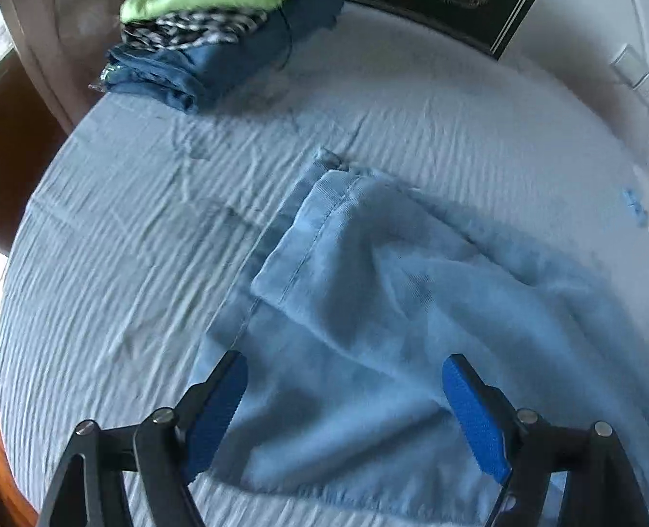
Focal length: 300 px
Q1. From the camera, how far is the surface at (x=424, y=466)? (in centimeters) Return JSON.
A1. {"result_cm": 14.2}

Q2. Estimate the camera's range to the surface at (x=539, y=395). (in centimeters) Return JSON.
A2. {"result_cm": 15.1}

Q3. 7 centimetres — is the surface at (x=113, y=287) closer than that to the camera? Return JSON.
A3. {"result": false}

Q4. What's the distance from my viewpoint to the surface at (x=571, y=171)? (in centimeters) Return JSON.
A4. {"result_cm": 24.8}

Q5. The surface at (x=433, y=431) or the surface at (x=221, y=97), farther from camera? Return JSON.
A5. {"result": "surface at (x=221, y=97)"}

Q6. What depth would a depth sensor at the camera report for the surface at (x=137, y=368)? (in centimeters) Return JSON.
A6. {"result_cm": 15.4}

